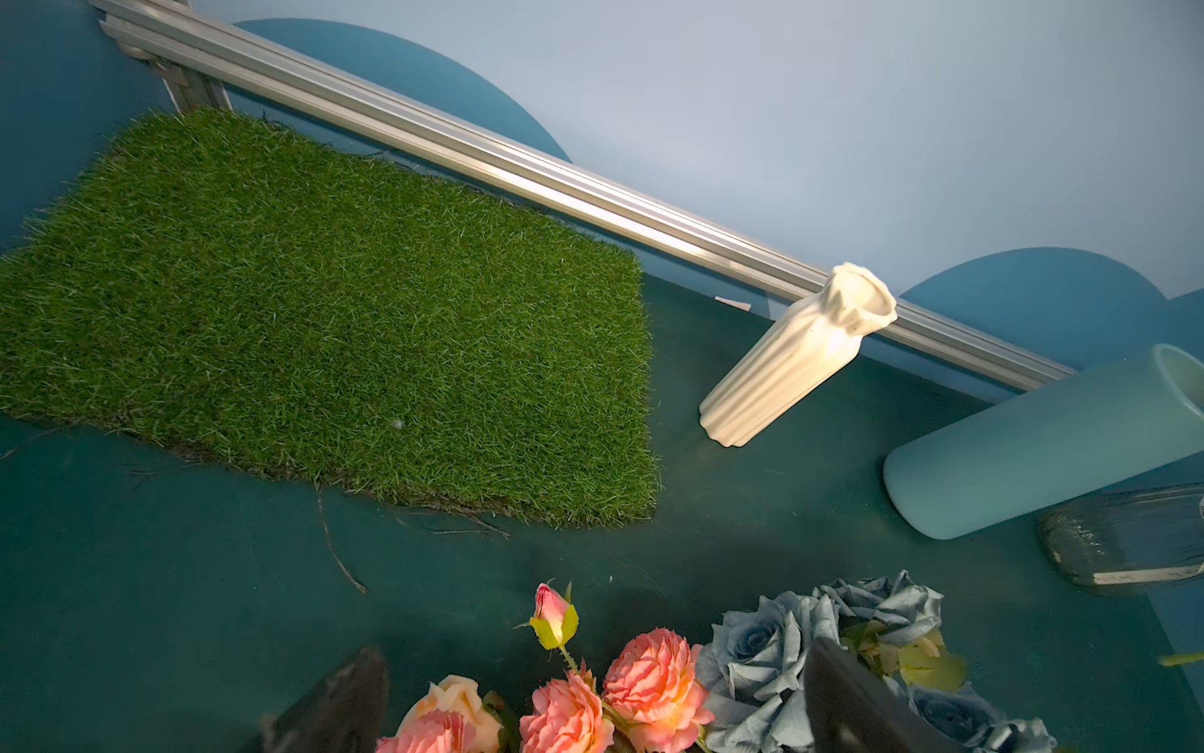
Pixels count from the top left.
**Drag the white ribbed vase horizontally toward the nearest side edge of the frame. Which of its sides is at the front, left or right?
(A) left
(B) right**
B

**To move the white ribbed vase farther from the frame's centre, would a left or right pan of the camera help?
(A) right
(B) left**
B

